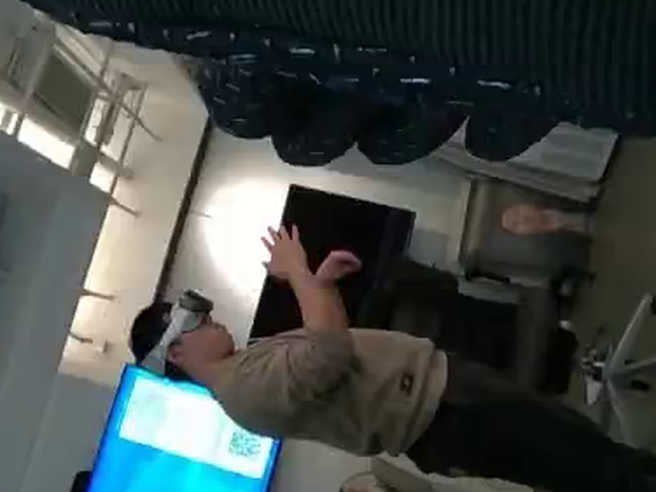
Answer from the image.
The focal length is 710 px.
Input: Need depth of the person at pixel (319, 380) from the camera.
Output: Its depth is about 1.435 m.
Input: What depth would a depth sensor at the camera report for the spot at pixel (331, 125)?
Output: The camera is 0.131 m from the spot at pixel (331, 125).
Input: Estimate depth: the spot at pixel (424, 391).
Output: Looks like 1.471 m.
